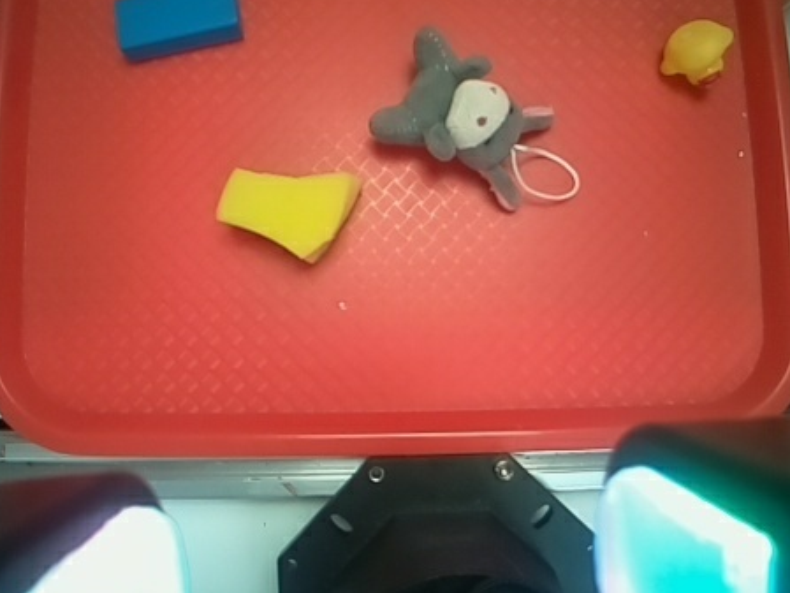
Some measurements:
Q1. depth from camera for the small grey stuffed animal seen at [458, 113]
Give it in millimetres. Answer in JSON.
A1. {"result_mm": 275}

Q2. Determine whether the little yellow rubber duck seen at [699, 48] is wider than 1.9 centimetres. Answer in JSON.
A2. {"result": true}

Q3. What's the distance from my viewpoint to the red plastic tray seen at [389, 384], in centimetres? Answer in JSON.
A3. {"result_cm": 28.8}

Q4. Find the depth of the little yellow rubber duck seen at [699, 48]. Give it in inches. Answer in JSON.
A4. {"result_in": 11.0}

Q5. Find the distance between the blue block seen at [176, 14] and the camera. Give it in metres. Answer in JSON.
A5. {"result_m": 0.288}

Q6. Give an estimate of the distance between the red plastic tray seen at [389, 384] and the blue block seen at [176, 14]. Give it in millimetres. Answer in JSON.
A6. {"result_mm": 216}

